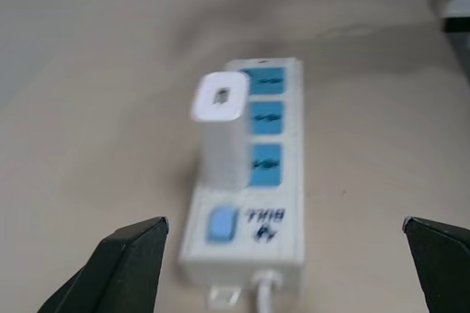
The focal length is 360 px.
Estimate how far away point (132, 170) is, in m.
0.255
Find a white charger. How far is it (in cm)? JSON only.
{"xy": [219, 131], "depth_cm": 15.8}
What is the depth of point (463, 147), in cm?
24.2
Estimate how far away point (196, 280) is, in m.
0.187
